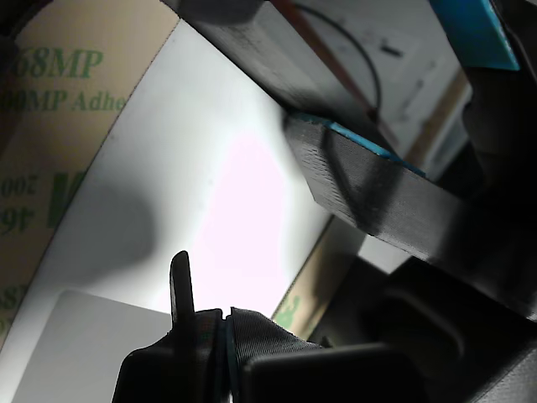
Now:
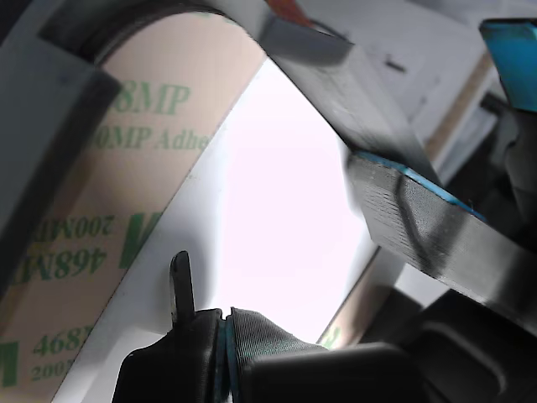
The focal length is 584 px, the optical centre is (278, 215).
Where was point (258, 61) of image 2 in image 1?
[173, 24]
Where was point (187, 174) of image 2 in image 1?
[107, 134]
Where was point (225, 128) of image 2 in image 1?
[143, 89]
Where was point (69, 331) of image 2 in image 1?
[5, 289]
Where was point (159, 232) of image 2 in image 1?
[85, 192]
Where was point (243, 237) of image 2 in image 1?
[176, 198]
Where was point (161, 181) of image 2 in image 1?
[81, 142]
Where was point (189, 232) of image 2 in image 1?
[116, 193]
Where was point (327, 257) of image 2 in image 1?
[274, 221]
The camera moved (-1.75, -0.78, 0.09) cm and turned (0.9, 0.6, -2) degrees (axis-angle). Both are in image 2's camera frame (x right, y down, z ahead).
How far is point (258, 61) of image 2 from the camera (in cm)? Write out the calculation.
Match in image 1: (173, 24)
Lens distortion: too large to triangulate
Depth ≈ 11.1 cm
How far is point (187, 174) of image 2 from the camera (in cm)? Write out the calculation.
Match in image 1: (107, 134)
Lens distortion: too large to triangulate
Depth ≈ 11.1 cm
